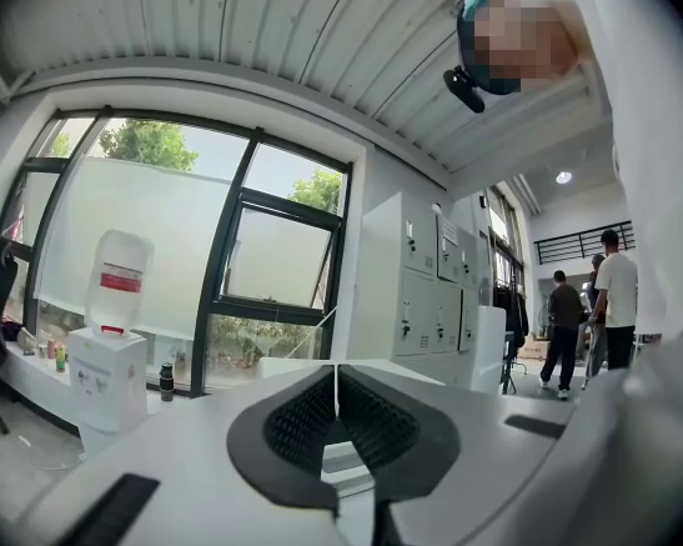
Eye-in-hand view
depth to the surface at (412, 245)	39 inches
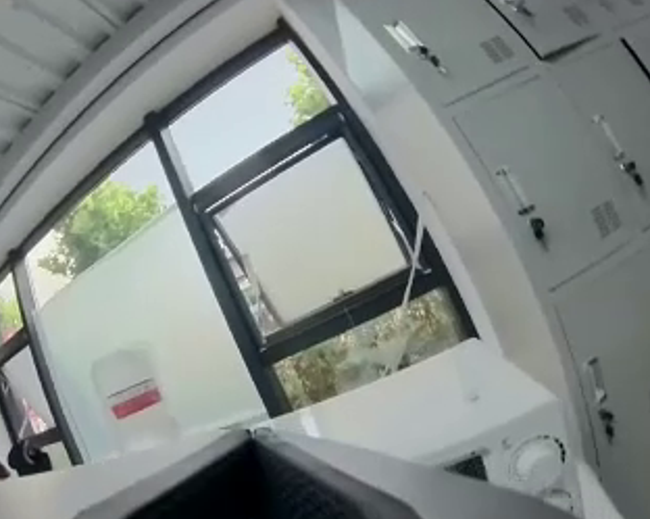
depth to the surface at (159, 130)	63 inches
